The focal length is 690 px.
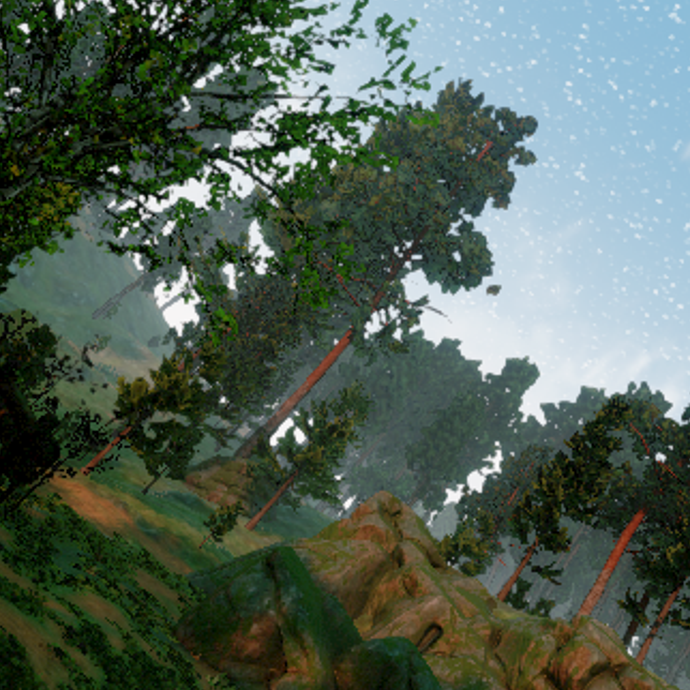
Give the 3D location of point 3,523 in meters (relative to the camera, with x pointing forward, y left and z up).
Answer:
(25.72, 12.09, -6.09)

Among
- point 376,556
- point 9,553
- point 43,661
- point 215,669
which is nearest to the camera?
point 43,661

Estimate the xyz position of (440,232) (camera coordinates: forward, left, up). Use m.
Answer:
(77.16, -10.93, 13.24)

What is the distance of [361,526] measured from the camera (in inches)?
1816

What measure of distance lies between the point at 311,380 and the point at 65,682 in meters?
62.3

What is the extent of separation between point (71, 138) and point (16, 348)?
2701cm

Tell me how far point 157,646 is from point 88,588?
3.05m

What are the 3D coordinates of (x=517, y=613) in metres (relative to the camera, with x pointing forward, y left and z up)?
(43.72, -10.35, -15.63)

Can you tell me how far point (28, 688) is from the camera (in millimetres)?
13398

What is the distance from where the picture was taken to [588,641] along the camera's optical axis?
116 ft

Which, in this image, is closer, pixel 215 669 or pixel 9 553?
pixel 9 553

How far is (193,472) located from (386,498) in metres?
31.3

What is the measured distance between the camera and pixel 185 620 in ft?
94.5

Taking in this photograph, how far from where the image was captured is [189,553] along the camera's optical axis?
145 ft

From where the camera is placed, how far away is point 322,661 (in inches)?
1116

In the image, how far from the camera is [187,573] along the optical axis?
4160cm

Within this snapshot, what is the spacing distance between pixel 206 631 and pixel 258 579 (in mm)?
2663

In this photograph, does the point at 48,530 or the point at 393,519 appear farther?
the point at 393,519

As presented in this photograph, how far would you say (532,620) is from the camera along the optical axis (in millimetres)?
39963

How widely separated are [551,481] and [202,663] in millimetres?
27629

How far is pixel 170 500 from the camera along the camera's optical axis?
60.4 metres

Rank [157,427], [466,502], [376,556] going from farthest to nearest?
[466,502] → [157,427] → [376,556]

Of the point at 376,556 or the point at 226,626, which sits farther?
the point at 376,556
